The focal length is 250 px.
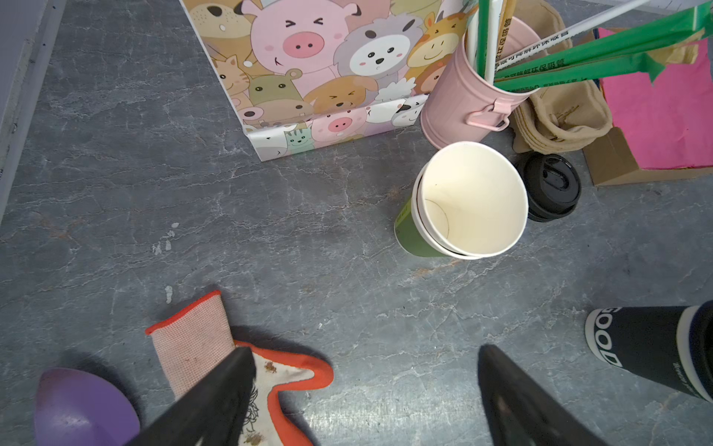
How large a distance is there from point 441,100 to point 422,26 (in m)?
0.113

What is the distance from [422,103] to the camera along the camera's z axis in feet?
1.001

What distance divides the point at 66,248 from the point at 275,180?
0.715 ft

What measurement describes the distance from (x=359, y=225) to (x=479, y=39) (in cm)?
20.2

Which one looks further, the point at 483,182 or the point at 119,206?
the point at 119,206

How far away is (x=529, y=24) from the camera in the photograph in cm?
36.0

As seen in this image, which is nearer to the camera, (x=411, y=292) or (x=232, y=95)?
(x=232, y=95)

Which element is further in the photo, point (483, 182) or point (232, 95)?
point (483, 182)

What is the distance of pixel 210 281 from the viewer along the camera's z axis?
269mm

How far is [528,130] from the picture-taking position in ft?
1.019

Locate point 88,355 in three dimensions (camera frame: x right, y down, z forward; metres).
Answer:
(-0.261, 0.122, 0.240)

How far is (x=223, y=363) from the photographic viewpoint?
0.268 feet

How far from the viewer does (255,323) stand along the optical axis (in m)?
0.266

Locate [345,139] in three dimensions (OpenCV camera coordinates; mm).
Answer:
(-18, -98, 323)

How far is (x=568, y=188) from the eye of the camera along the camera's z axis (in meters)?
0.321

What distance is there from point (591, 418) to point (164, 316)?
0.493m

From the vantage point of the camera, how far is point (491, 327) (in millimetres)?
302
